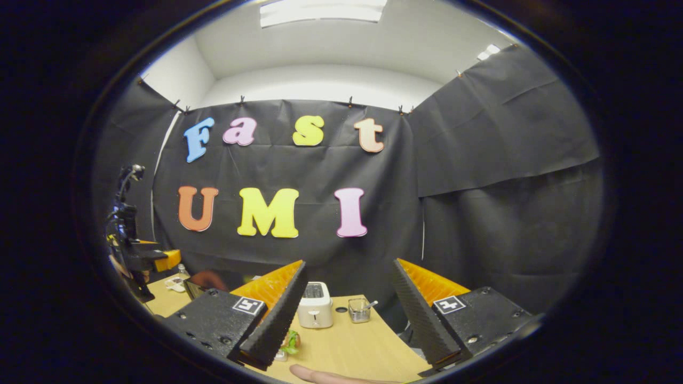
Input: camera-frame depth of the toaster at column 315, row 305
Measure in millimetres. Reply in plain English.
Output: Measured from the camera, the toaster at column 315, row 305 is 480 millimetres away.
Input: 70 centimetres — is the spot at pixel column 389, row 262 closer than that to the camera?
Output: no
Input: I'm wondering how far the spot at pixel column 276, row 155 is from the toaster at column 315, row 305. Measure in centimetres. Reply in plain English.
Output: The spot at pixel column 276, row 155 lies at a distance from the toaster at column 315, row 305 of about 91.1 centimetres.
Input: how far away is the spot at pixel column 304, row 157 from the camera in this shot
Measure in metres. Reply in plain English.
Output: From the lens, the spot at pixel column 304, row 157 is about 0.986 metres away.
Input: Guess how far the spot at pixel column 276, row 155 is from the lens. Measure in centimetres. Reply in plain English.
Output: The distance between the lens and the spot at pixel column 276, row 155 is 95.7 centimetres.
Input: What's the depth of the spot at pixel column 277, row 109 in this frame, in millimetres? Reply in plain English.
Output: Measured from the camera, the spot at pixel column 277, row 109 is 982 millimetres away.
